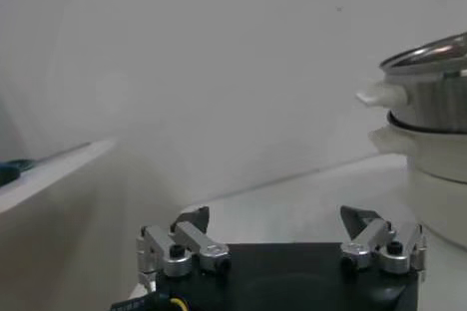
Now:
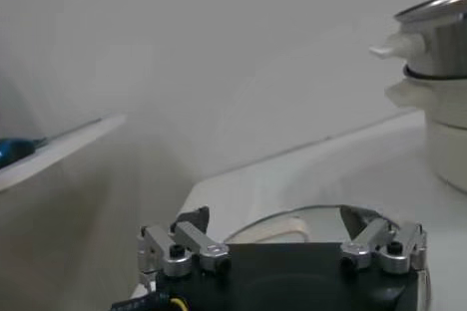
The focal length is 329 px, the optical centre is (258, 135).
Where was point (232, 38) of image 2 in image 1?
[224, 69]
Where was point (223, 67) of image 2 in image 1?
[214, 96]
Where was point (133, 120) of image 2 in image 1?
[122, 143]
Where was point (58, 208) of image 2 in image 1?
[38, 229]
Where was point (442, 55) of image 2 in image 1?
[423, 108]
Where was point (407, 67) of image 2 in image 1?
[391, 113]
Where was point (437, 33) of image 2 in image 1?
[419, 88]
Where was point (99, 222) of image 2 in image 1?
[80, 245]
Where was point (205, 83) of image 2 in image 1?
[196, 111]
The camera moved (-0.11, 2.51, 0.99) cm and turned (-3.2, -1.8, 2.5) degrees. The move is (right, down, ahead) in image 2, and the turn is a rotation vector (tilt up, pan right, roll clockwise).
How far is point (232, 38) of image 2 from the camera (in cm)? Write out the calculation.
Match in image 1: (224, 69)
Lens distortion: small
Without the rotation = (224, 69) rotated by (3.2, 1.8, -2.5) degrees = (231, 51)
Shift in y = 51 - 38 = 13 px
Pixels from centre = 51 - 135 = -84 px
Depth = (focal length * move down - pixels from centre * move ahead) / shift = (329 * 2.51 - (-84) * 0.99) / 13 = (825.79 - (-83.16)) / 13 = 908.95 / 13 = 69.9 cm
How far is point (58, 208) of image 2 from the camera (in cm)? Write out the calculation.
Match in image 1: (38, 229)
Lens distortion: small
Without the rotation = (38, 229) rotated by (3.2, 1.8, -2.5) degrees = (59, 217)
Shift in y = 217 - 208 = 9 px, too small to triangulate
Estimated depth ≈ 82.4 cm
